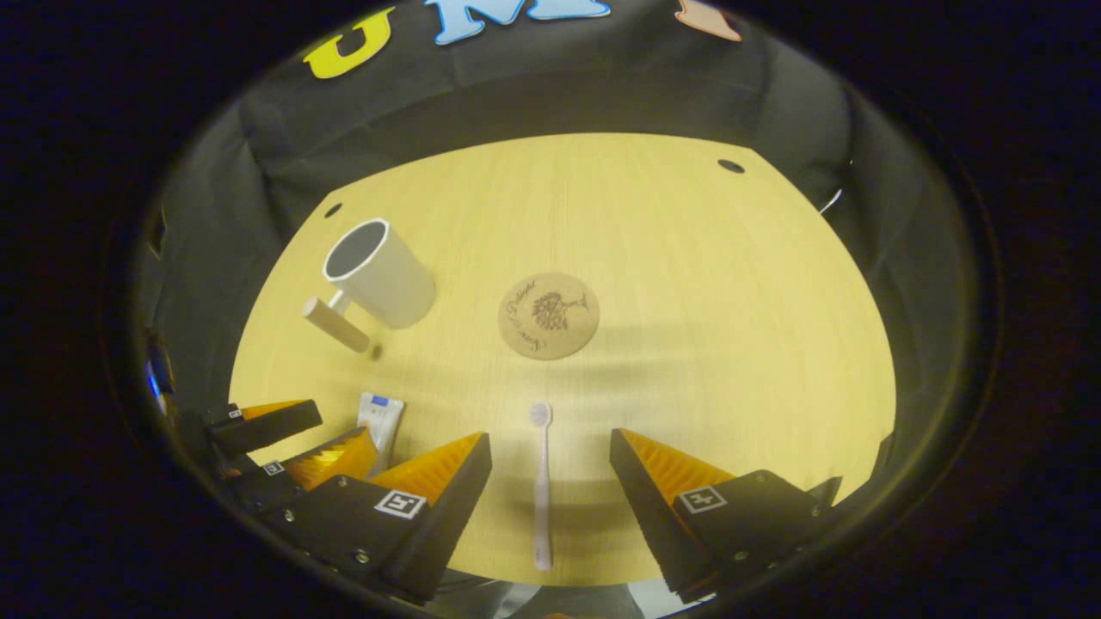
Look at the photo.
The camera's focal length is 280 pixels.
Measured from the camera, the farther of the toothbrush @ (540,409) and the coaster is the coaster.
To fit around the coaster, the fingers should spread 0.092 m.
